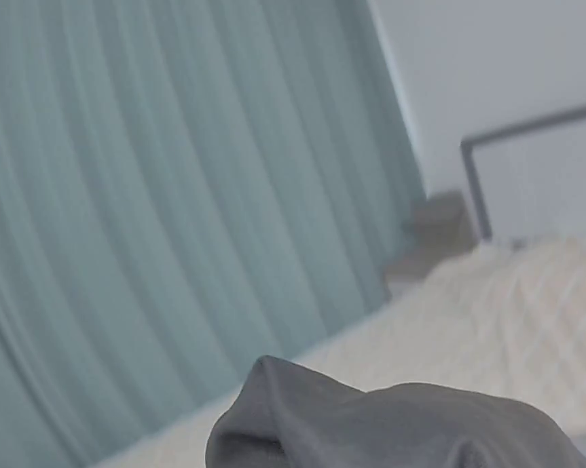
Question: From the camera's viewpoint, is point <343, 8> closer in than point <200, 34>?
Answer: No

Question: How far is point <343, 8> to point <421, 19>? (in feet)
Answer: 1.3

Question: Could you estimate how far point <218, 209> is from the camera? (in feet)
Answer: 4.3

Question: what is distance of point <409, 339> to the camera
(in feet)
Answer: 2.8

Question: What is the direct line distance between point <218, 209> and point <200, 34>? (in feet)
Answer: 2.1

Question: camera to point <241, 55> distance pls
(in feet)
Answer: 4.4

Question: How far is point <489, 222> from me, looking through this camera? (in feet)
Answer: 4.0

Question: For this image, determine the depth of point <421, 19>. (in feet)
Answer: 4.0

